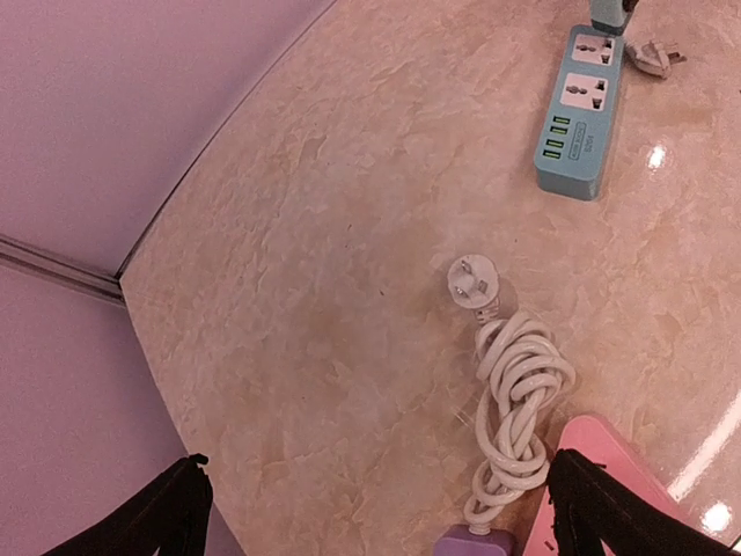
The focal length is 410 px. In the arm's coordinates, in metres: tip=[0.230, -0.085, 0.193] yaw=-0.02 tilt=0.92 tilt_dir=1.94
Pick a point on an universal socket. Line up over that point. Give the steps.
Universal socket: pixel (585, 92)
Where the gripper would land: (490, 446)
Offset right in the picture ≈ 0.108 m
Offset up in the picture ≈ 0.237 m
Picture right, in the arm's axes = (cos(yaw), sin(yaw)) = (cos(-0.02), sin(-0.02)) = (1.000, -0.020)
Picture up, in the arm's axes = (-sin(yaw), cos(yaw)) = (0.020, 1.000)
Move = offset right · picture right + offset up · picture up = 0.108 · (1.000, -0.020) + 0.237 · (0.020, 1.000) = (0.113, 0.235) m
Target = tip + move = (0.230, -0.085) + (0.113, 0.235) = (0.343, 0.150) m
Distance to move = √(0.113² + 0.235²) = 0.261 m
Already lined up (within 0.02 m)? 0.261 ≥ 0.02, so no
